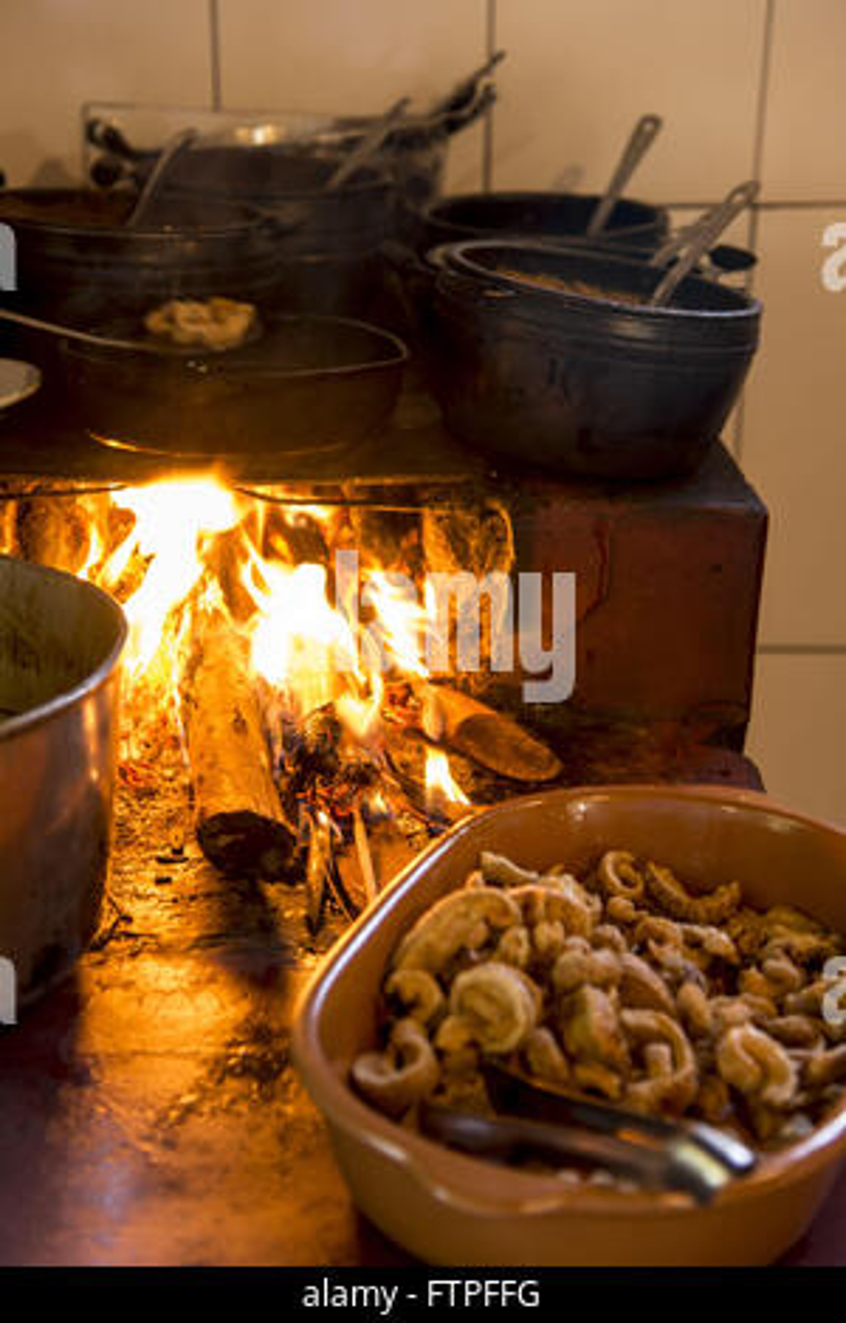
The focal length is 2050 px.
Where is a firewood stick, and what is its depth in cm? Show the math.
Position in the image: (232, 760)
Endpoints: (207, 622), (255, 875)
Size in pixels = sqrt((255 - 207)**2 + (875 - 622)**2) = 258 px
Physical size ~ 19.7 cm
Depth = focal length * physical size / size in pixels = 2050 * 19.7 / 258 = 156.5 cm
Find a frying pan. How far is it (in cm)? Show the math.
Position in the image: (238, 387)
Endpoints: (69, 396), (401, 379)
Size in pixels = sqrt((401 - 69)**2 + (396 - 379)**2) = 332 px
Physical size ~ 26.0 cm
Depth = focal length * physical size / size in pixels = 2050 * 26.0 / 332 = 160.5 cm
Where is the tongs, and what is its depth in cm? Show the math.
Position in the image: (593, 1138)
Endpoints: (427, 1104), (751, 1169)
Size in pixels = sqrt((751 - 427)**2 + (1169 - 1104)**2) = 330 px
Physical size ~ 18.5 cm
Depth = focal length * physical size / size in pixels = 2050 * 18.5 / 330 = 114.9 cm
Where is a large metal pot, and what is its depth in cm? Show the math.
Position in the image: (537, 218)
Endpoints: (415, 218), (666, 221)
Size in pixels = sqrt((666 - 415)**2 + (221 - 218)**2) = 251 px
Physical size ~ 23.7 cm
Depth = focal length * physical size / size in pixels = 2050 * 23.7 / 251 = 193.6 cm
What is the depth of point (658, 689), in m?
1.688
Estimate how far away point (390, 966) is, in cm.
125.8
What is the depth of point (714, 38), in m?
1.984
